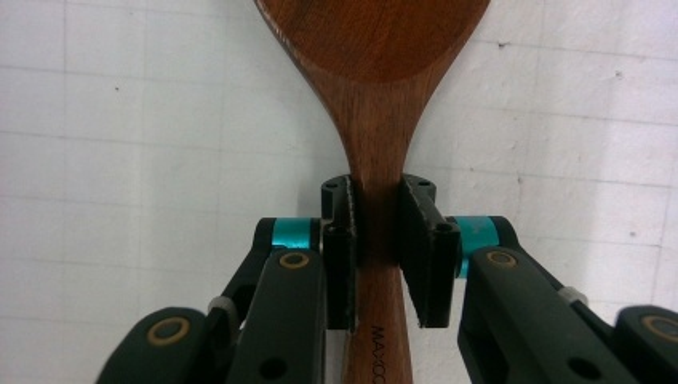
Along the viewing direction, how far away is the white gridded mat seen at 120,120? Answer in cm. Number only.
10.5

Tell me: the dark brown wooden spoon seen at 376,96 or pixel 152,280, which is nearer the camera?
dark brown wooden spoon seen at 376,96

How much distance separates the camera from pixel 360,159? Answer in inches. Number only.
3.4

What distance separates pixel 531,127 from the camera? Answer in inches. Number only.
4.2

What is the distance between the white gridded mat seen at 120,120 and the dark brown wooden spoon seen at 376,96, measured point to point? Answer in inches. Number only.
3.1

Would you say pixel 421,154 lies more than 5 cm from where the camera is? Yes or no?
yes

